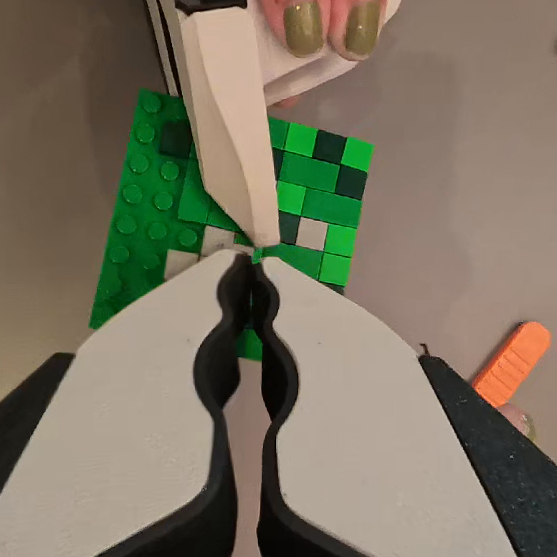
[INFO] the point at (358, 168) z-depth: 160 mm.
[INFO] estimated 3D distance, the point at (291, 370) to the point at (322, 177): 78 mm.
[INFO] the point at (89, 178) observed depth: 233 mm.
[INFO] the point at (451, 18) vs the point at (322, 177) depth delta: 102 mm.
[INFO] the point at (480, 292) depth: 262 mm.
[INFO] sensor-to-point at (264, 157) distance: 138 mm.
